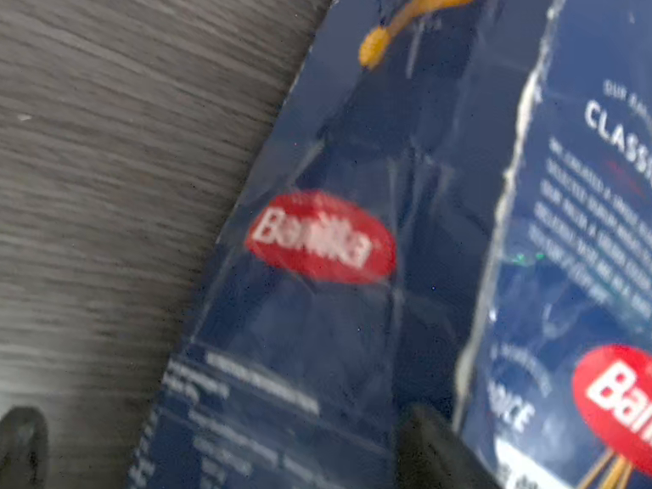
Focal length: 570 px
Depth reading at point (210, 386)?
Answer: It's about 127 mm away.
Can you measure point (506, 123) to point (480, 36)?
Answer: Just about 20 mm.
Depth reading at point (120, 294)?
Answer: Around 138 mm.
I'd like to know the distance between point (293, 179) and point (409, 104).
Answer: About 31 mm apart.
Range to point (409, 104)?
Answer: Roughly 122 mm from the viewpoint.
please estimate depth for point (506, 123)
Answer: It's about 112 mm away.
